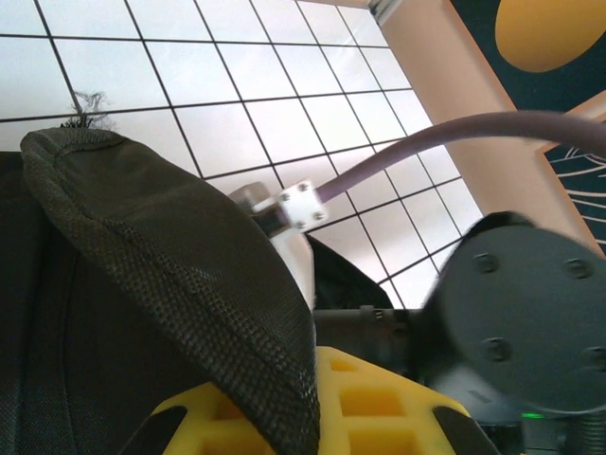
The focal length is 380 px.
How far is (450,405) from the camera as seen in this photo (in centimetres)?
6.5

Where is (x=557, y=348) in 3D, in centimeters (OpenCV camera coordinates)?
(7.3, 3.4, 10.6)

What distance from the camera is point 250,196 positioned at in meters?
0.168

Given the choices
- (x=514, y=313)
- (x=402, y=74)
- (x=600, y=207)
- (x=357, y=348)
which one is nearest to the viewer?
(x=514, y=313)

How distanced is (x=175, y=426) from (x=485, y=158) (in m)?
0.811

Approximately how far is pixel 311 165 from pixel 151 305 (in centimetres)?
47.8

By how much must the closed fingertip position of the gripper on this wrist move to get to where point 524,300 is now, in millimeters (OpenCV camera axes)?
(67, -13, 20)

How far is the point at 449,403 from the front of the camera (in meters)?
0.066

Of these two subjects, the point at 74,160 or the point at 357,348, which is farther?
the point at 357,348

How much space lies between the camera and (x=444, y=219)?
25.03 inches

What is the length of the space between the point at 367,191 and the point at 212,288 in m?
0.516

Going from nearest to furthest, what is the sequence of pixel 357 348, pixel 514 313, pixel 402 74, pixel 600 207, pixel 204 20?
pixel 514 313, pixel 357 348, pixel 204 20, pixel 600 207, pixel 402 74

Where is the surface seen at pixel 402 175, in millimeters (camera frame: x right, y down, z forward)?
(169, -90, 624)

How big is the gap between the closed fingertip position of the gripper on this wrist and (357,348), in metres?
0.075

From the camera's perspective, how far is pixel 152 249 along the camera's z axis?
7.1 centimetres

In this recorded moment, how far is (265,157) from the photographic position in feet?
1.622

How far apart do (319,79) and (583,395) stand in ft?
1.929

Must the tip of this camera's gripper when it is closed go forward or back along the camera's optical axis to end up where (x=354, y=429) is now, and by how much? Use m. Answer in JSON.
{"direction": "back", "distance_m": 0.035}

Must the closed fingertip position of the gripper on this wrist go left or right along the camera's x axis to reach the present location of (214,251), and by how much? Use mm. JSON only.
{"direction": "left", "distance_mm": 20}

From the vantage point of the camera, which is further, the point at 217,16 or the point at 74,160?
the point at 217,16

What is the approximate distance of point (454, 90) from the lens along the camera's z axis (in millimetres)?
761

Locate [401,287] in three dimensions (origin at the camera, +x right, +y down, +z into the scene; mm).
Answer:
(142, 82, 529)

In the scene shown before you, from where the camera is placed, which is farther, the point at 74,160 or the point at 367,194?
the point at 367,194

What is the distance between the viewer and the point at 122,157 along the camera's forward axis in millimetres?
109

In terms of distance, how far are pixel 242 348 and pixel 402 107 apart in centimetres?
71.2

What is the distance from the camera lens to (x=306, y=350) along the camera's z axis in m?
0.070

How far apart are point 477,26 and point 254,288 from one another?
81.5cm
